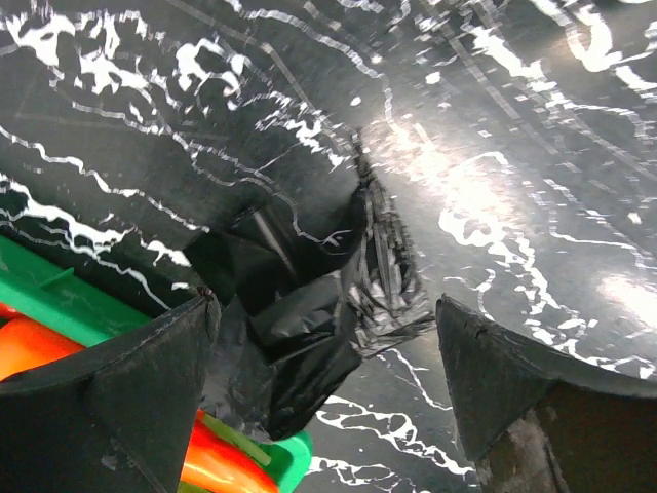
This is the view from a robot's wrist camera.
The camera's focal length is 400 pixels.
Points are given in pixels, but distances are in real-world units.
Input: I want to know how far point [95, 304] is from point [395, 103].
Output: 22.3 centimetres
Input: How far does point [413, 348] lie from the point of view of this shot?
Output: 28.6 centimetres
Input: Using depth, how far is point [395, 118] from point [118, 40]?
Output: 17.2 centimetres
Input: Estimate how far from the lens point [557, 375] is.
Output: 7.2 centimetres
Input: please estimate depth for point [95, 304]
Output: 24.6 centimetres
